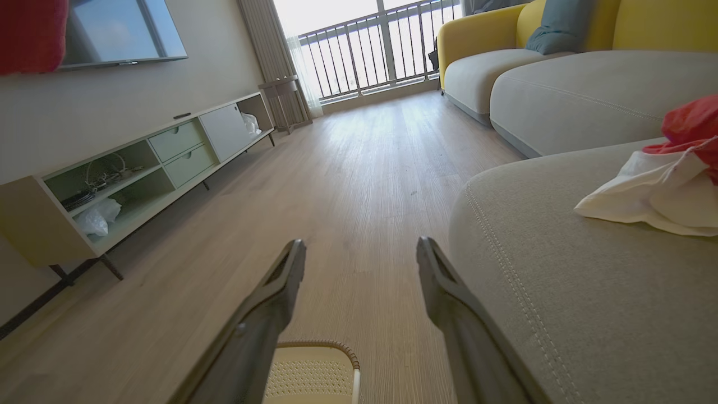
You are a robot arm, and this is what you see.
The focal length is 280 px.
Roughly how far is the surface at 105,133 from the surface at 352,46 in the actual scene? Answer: 273 centimeters
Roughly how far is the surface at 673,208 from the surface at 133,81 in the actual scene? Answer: 233 centimeters
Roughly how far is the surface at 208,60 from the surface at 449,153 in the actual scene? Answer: 222 centimeters
